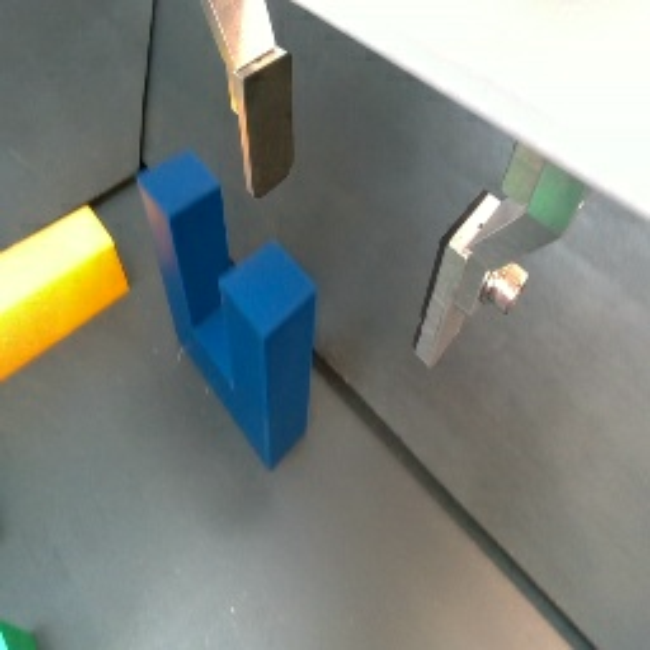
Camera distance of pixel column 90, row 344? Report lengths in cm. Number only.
26.6
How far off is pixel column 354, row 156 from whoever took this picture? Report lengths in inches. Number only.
10.2
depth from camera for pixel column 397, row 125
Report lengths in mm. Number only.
247
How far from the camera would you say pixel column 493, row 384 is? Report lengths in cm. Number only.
21.9
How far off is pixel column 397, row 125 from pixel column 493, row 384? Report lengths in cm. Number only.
13.0
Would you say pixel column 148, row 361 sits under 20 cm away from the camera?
no
